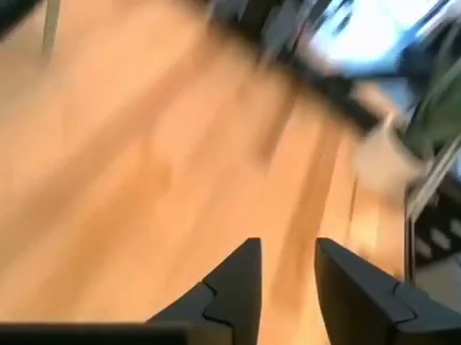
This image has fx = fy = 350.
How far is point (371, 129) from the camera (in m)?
0.595
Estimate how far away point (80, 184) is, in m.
0.290
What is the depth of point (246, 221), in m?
0.364
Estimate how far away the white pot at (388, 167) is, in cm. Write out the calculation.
Real size ≈ 9.5 cm
Edge pixels: (364, 137), (407, 187)
Apparent size = √((407 - 364)² + (187 - 137)²) = 66 px
Distance from the camera = focal length × real size / apparent size = 350 × 9.5 / 66 = 50.4 cm
